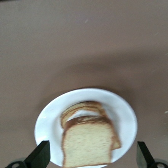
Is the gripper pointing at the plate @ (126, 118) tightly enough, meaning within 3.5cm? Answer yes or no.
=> no
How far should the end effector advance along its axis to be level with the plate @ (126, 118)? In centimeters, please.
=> 16.6cm or so.
